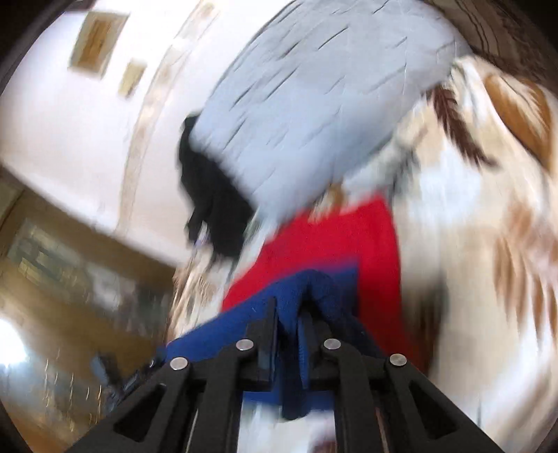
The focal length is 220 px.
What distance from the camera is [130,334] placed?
980 millimetres

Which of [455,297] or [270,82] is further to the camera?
[270,82]

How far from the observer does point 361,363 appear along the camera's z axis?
0.06m

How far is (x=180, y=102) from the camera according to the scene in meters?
0.63

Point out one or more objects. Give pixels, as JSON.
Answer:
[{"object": "white wall", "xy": [70, 139]}]

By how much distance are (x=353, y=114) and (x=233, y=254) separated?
46.7 centimetres

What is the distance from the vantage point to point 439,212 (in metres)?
0.17

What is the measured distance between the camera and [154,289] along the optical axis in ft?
4.03

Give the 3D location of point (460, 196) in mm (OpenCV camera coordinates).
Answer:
(184, -51, 160)

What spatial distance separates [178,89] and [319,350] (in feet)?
3.00

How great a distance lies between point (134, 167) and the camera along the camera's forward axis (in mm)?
843

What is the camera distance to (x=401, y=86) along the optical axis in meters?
0.21

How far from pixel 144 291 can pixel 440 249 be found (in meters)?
1.49

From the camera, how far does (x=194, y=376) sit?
62 mm

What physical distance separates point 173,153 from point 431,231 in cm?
97.1

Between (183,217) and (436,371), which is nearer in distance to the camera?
(436,371)

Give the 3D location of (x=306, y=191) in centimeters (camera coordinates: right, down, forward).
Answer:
(4.0, -9.1, 35.4)

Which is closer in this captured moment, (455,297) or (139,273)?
(455,297)
